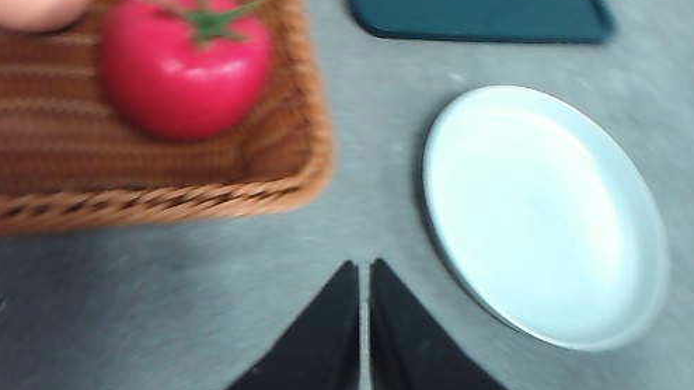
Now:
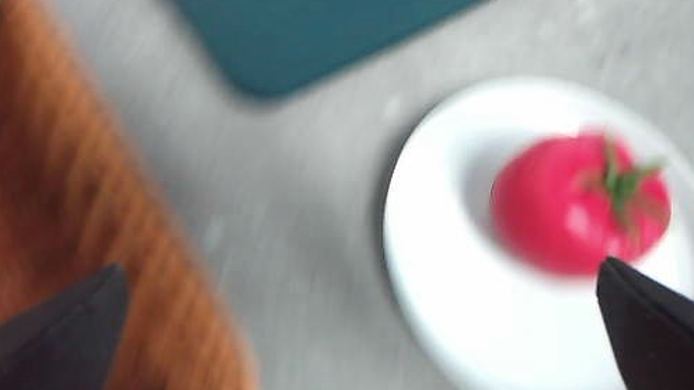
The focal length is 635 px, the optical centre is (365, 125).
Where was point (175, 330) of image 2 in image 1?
[294, 106]
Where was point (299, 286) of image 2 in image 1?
[356, 151]
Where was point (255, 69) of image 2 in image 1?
[375, 5]
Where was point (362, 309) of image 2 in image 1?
[393, 186]
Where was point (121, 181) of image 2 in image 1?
[293, 4]
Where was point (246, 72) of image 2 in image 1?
[368, 4]
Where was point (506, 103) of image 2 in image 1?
[541, 108]
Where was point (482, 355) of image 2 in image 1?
[466, 253]
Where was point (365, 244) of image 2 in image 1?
[409, 148]
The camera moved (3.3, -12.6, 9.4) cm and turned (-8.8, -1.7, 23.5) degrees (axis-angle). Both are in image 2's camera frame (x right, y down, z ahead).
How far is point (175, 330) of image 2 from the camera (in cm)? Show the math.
Same point in image 1: (294, 106)
Lens distortion: small
Without the rotation = (294, 106) rotated by (8.8, 1.7, -23.5) degrees = (290, 37)
Shift in y = 37 - 330 = -293 px
Pixels from centre = 37 - 125 = -88 px
Depth = (focal length * move down - pixels from centre * move ahead) / shift = (635 * (-12.6) - (-88) * 9.4) / (-293) = (-8001 - (-827.2)) / (-293) = -7173.8 / (-293) = 24.5 cm
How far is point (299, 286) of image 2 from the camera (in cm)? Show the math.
Same point in image 1: (356, 151)
Lens distortion: small
Without the rotation = (356, 151) rotated by (8.8, 1.7, -23.5) degrees = (366, 53)
Shift in y = 53 - 286 = -233 px
Pixels from centre = 53 - 125 = -72 px
Depth = (focal length * move down - pixels from centre * move ahead) / shift = (635 * (-12.6) - (-72) * 9.4) / (-233) = (-8001 - (-676.8)) / (-233) = -7324.2 / (-233) = 31.4 cm
